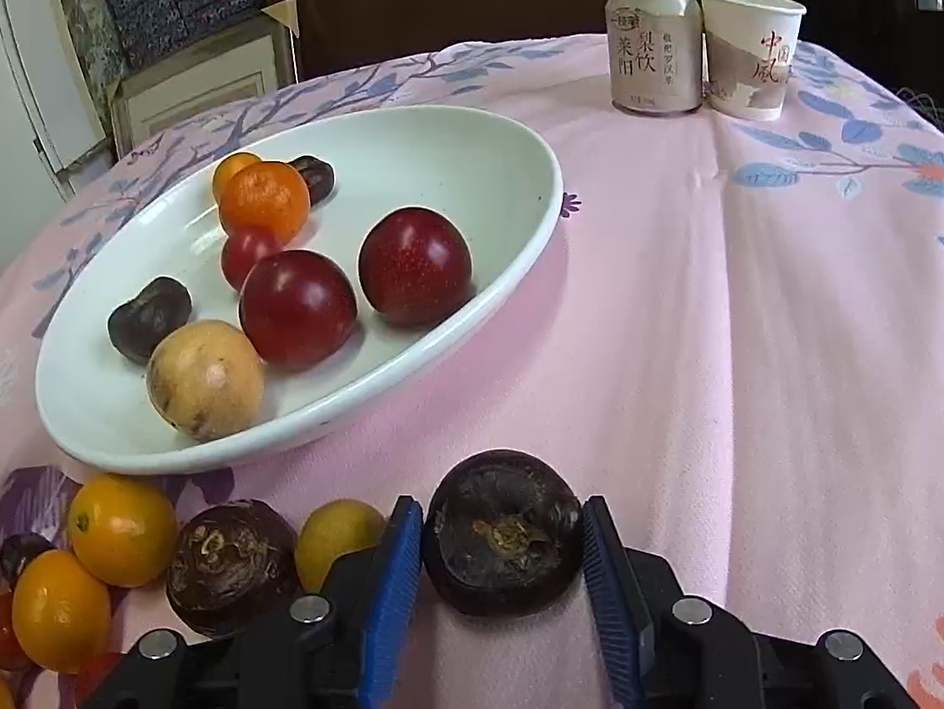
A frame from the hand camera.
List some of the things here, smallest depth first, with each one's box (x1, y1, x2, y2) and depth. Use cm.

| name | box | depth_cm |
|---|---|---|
| yellow green fruit | [294, 499, 386, 591] | 11.7 |
| red cherry tomato | [239, 249, 357, 372] | 15.3 |
| red cherry tomato | [358, 207, 472, 327] | 15.9 |
| red cherry tomato | [220, 225, 284, 293] | 19.7 |
| white bowl | [36, 106, 563, 473] | 22.8 |

